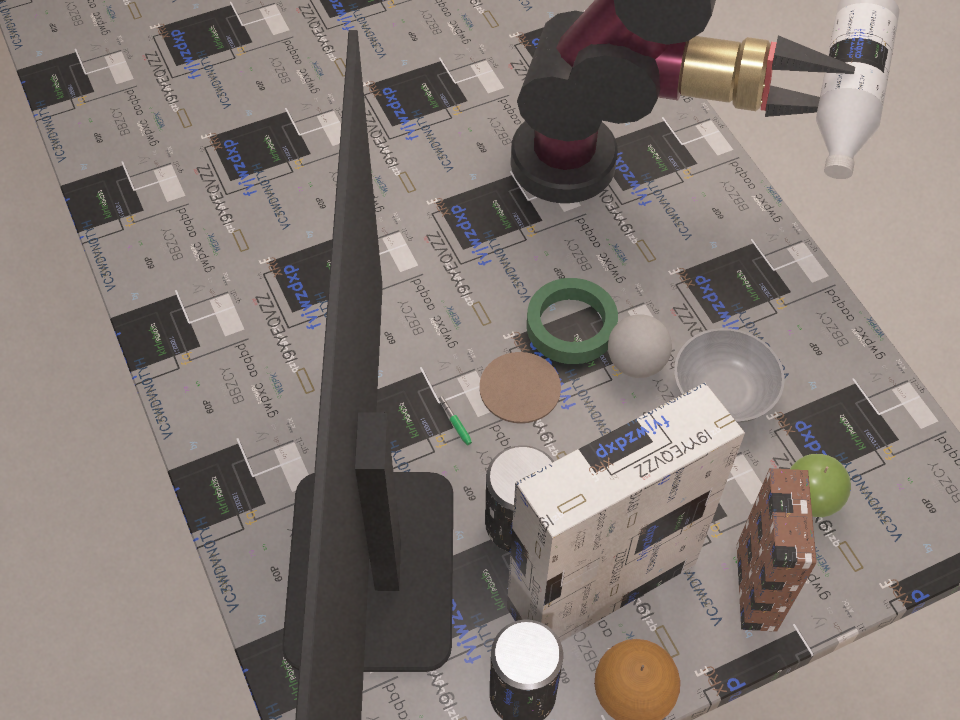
The monitor @ (362, 484) lies at roughly 110 cm from the camera.
The ball @ (639, 346) lies at roughly 140 cm from the camera.
The surface at (343, 142) lies at roughly 104 cm from the camera.
The surface at (251, 631) lies at roughly 129 cm from the camera.
The box @ (775, 549) lies at roughly 115 cm from the camera.
The coaster @ (520, 387) lies at roughly 144 cm from the camera.
From the look of it, the surface at (727, 383) is 145 cm from the camera.
The photo places the surface at (710, 355) at a depth of 146 cm.
